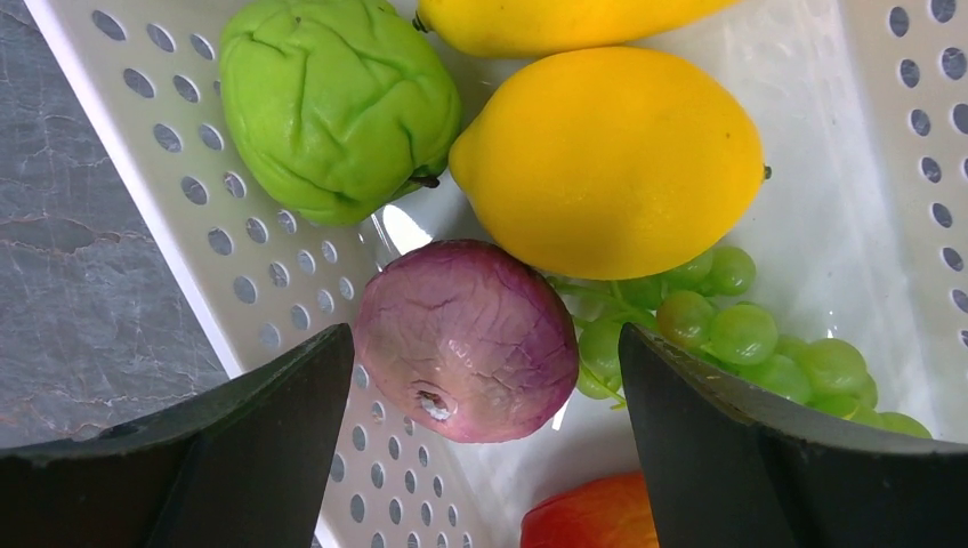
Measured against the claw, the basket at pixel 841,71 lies right.
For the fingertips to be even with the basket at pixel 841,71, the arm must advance 7.4 cm.
